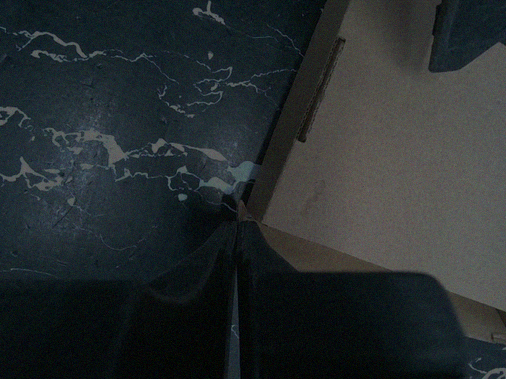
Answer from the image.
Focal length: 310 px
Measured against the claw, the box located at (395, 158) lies right.
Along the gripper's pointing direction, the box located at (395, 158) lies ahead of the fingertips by 25 millimeters.
